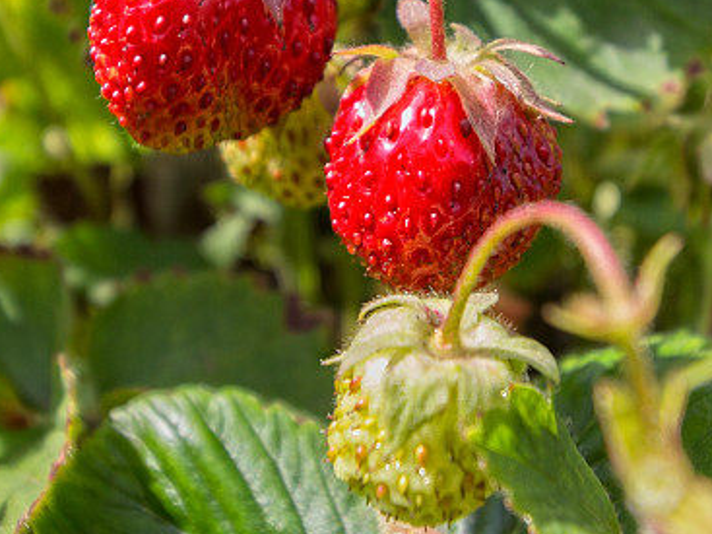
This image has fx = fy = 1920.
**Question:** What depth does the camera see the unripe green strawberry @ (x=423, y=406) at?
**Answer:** About 19.7 centimeters from the camera.

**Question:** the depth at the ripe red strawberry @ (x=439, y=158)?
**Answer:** It's 21.3 centimeters away.

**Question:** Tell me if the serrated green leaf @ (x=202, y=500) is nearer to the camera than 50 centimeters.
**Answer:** Yes

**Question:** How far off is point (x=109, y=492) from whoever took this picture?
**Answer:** Estimated at 23.6 centimeters.

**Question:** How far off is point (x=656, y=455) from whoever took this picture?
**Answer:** The depth is 16.4 centimeters.

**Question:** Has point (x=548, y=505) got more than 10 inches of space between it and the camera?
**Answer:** No

